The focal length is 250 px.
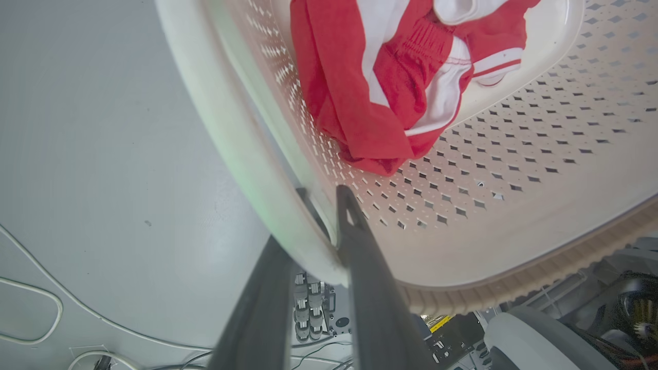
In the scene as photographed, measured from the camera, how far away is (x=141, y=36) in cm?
38.0

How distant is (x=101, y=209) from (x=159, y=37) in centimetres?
34.0

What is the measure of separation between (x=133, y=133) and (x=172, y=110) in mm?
86

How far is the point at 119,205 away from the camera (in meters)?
0.47

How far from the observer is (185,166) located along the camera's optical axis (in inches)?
17.84

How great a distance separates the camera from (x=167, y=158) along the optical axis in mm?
445

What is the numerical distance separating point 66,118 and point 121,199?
0.533 ft

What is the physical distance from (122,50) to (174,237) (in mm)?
345

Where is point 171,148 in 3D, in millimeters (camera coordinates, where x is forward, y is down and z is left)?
(439, -50, 277)

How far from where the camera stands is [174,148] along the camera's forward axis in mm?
440

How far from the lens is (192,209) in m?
0.48

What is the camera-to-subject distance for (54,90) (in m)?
0.39

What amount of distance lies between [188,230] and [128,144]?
192 mm

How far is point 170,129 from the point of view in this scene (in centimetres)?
42.7

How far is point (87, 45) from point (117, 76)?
60mm

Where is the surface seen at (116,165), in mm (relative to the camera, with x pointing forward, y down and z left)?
(444, -22, 383)

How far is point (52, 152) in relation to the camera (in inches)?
16.48

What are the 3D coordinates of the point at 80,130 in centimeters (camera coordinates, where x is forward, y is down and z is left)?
(41.5, -8.0, 42.7)
